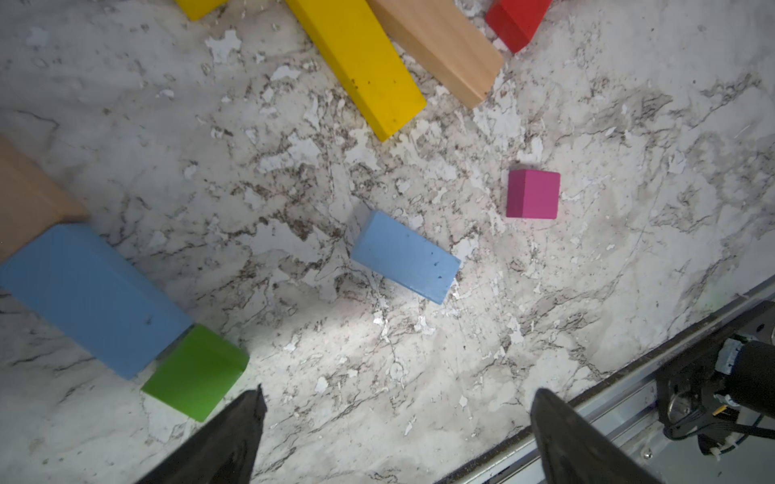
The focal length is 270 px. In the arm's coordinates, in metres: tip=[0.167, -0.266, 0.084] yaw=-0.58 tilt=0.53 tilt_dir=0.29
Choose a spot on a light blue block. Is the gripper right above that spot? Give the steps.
Light blue block: pixel (391, 249)
Where the gripper would land: (348, 327)
Gap right in the picture ~ 0.021 m
Gap up in the picture ~ 0.044 m
Picture right, in the arm's axes = (cos(yaw), sin(yaw)) = (cos(-0.58), sin(-0.58)) = (0.836, -0.548)
Picture up, in the arm's axes = (-sin(yaw), cos(yaw)) = (0.548, 0.836)
Move = gap right * picture right + gap up * picture up = 0.021 * (0.836, -0.548) + 0.044 * (0.548, 0.836) = (0.042, 0.025) m
Target = tip + move = (0.167, -0.266) + (0.042, 0.025) = (0.209, -0.241) m
Distance to move = sqrt(0.042**2 + 0.025**2) = 0.049 m
Lined up (within 0.02 m)? 0.049 >= 0.02, so no
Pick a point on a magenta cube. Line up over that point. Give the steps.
Magenta cube: pixel (534, 187)
Where the gripper would land: (348, 327)
Gap right in the picture ~ 0.119 m
Gap up in the picture ~ 0.081 m
Picture right, in the arm's axes = (cos(yaw), sin(yaw)) = (cos(-0.58), sin(-0.58)) = (0.836, -0.548)
Picture up, in the arm's axes = (-sin(yaw), cos(yaw)) = (0.548, 0.836)
Move = gap right * picture right + gap up * picture up = 0.119 * (0.836, -0.548) + 0.081 * (0.548, 0.836) = (0.144, 0.003) m
Target = tip + move = (0.167, -0.266) + (0.144, 0.003) = (0.311, -0.263) m
Distance to move = sqrt(0.144**2 + 0.003**2) = 0.144 m
Already lined up (within 0.02 m)? 0.144 >= 0.02, so no
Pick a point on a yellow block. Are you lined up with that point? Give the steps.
Yellow block: pixel (343, 27)
Where the gripper would land: (348, 327)
Gap right in the picture ~ -0.005 m
Gap up in the picture ~ 0.148 m
Picture right, in the arm's axes = (cos(yaw), sin(yaw)) = (cos(-0.58), sin(-0.58)) = (0.836, -0.548)
Picture up, in the arm's axes = (-sin(yaw), cos(yaw)) = (0.548, 0.836)
Move = gap right * picture right + gap up * picture up = -0.005 * (0.836, -0.548) + 0.148 * (0.548, 0.836) = (0.077, 0.126) m
Target = tip + move = (0.167, -0.266) + (0.077, 0.126) = (0.244, -0.140) m
Distance to move = sqrt(0.077**2 + 0.126**2) = 0.148 m
Lined up (within 0.02 m)? 0.148 >= 0.02, so no
